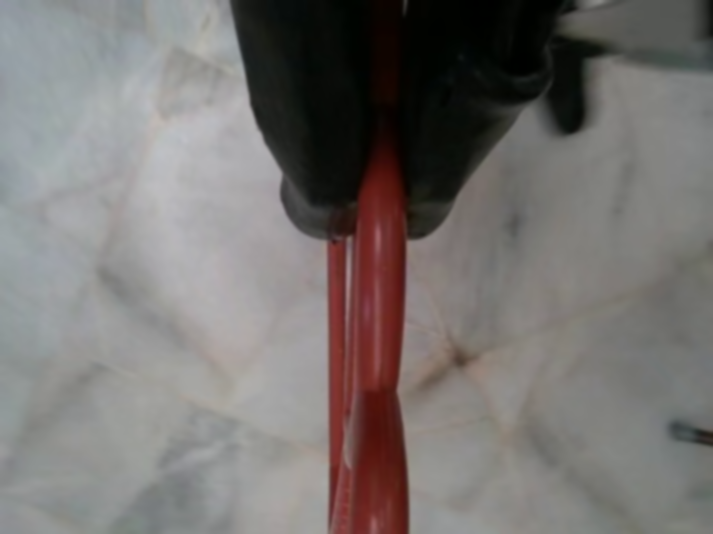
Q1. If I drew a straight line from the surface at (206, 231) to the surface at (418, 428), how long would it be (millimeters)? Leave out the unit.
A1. 417

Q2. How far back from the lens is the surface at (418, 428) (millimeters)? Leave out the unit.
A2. 651

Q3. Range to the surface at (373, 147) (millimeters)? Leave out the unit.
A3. 65

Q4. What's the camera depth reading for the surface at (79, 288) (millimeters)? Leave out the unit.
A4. 617

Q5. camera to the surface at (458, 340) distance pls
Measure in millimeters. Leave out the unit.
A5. 645

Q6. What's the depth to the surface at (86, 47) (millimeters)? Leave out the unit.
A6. 585

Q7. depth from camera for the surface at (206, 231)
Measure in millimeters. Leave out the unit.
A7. 621

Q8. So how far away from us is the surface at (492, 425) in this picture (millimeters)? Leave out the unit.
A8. 659

